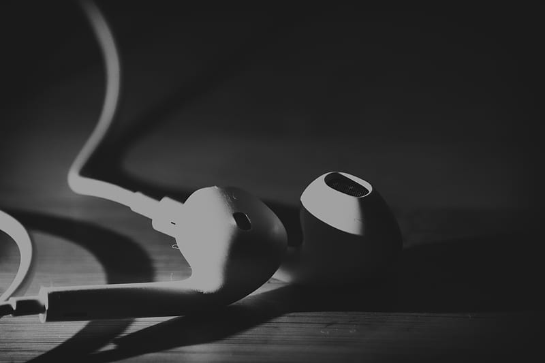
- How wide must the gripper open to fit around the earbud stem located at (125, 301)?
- 0.5 cm
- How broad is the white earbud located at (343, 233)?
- 1.7 cm
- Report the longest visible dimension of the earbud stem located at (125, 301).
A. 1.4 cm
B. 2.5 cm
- B
